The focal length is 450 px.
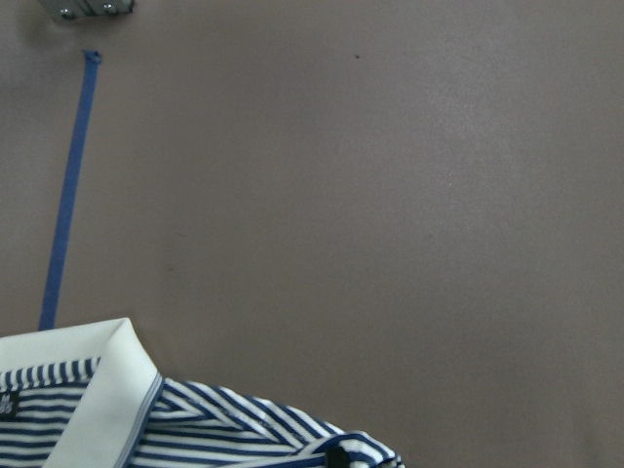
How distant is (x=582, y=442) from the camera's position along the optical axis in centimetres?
21.5

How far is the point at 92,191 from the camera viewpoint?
0.941ft

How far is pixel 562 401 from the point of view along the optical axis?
22.1cm

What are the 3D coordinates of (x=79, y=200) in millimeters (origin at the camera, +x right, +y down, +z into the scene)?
(-148, -20, 286)

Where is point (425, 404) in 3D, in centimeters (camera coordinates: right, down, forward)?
(5.7, 8.7, 22.8)

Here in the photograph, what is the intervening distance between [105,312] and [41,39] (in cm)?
21.4

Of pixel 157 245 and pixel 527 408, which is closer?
pixel 527 408

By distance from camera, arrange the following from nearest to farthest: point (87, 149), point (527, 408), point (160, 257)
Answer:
point (527, 408) < point (160, 257) < point (87, 149)

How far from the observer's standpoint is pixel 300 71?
0.294m

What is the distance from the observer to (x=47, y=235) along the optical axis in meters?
0.282

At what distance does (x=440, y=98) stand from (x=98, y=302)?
0.239m

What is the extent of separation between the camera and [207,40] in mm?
310

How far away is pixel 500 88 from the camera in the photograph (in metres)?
0.273

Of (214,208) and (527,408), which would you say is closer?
(527,408)

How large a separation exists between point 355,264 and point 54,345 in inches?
6.98

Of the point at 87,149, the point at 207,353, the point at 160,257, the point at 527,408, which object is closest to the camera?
the point at 527,408

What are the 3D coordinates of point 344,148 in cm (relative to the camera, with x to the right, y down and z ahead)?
(1.9, -5.1, 27.5)

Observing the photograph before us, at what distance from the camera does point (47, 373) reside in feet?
0.824

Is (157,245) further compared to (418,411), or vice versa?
(157,245)

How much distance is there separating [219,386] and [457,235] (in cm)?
15.4

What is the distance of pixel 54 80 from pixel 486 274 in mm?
313

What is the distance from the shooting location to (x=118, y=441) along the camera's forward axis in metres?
0.233
